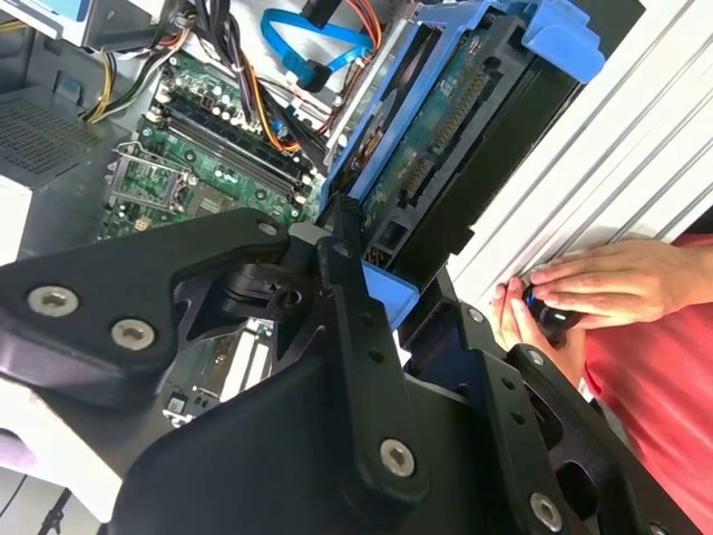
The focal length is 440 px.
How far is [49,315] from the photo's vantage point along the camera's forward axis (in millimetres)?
60

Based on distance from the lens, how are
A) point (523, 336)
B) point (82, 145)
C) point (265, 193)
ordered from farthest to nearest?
point (523, 336), point (265, 193), point (82, 145)

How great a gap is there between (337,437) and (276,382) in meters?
0.015

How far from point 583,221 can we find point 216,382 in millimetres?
421

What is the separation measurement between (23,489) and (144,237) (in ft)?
5.821

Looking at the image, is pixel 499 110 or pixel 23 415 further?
pixel 499 110

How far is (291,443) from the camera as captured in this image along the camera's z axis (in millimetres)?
66

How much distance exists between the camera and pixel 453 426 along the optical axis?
8.3 centimetres

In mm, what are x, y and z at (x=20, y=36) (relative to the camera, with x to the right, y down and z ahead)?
(-278, -191, 365)

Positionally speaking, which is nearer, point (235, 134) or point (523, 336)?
point (235, 134)

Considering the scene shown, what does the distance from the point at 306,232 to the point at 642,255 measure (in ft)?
1.452

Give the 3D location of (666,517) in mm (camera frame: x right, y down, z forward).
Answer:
(55, 45, 77)

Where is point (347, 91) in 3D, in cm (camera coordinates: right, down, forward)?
(-0.6, -13.2, 33.5)

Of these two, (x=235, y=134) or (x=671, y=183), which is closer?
(x=235, y=134)

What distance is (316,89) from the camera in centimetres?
22.5

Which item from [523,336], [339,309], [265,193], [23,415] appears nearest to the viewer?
[23,415]

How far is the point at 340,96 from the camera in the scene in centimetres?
33.9

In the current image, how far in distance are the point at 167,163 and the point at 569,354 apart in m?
0.483

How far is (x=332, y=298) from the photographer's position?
0.091m

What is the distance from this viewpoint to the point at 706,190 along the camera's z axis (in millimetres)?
455

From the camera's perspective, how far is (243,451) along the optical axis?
0.200 feet

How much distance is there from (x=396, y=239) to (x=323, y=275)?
0.031 metres

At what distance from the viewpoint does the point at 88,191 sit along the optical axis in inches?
15.34
